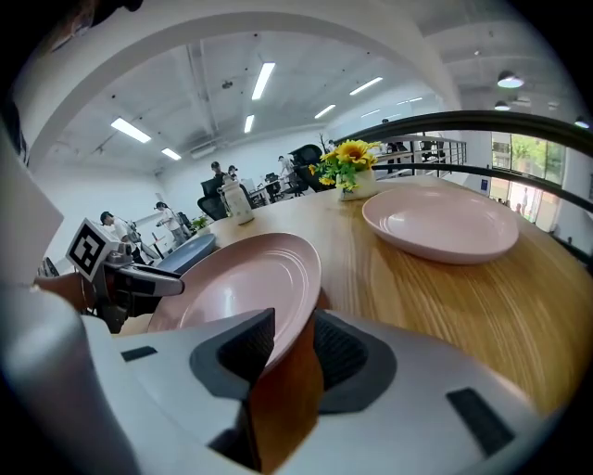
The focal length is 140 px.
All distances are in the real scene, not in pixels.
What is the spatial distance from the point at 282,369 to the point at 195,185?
5.770 meters

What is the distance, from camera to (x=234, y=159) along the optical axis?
4321 mm

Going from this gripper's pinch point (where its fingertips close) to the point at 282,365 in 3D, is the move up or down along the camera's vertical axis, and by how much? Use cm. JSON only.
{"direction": "down", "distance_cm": 5.2}

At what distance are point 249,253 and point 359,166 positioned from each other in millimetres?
335

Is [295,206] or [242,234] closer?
[242,234]

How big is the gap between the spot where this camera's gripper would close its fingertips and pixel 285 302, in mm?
41

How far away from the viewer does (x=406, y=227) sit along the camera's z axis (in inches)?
7.60

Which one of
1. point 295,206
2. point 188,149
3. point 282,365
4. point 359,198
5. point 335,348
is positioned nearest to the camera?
point 335,348

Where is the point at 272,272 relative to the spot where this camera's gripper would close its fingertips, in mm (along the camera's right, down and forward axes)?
(-24, -11, 80)

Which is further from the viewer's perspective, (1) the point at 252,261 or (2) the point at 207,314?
(1) the point at 252,261

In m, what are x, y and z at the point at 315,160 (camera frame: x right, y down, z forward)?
(0.167, -0.677, 1.079)

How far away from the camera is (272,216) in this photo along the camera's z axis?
18.77 inches

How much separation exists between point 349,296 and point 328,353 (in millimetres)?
67

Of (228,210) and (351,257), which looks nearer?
(351,257)

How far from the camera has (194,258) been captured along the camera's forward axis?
11.08 inches

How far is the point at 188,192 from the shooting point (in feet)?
13.462

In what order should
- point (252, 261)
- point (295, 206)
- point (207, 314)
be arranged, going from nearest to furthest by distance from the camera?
1. point (207, 314)
2. point (252, 261)
3. point (295, 206)

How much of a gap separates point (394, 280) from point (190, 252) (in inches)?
22.08

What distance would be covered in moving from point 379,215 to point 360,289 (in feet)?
0.531

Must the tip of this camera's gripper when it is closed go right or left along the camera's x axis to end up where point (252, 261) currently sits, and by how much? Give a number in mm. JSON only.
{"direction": "left", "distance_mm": 65}

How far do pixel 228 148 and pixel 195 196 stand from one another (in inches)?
80.90

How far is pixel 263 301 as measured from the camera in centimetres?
15.4

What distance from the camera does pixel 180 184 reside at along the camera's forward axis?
12.811 ft

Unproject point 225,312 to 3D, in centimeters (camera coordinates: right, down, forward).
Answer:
(-9.1, 9.2, 15.8)

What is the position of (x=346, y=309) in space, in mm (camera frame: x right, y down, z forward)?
(48, 65, 121)

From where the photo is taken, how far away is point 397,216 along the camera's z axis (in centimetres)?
22.4

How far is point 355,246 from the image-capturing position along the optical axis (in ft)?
0.653
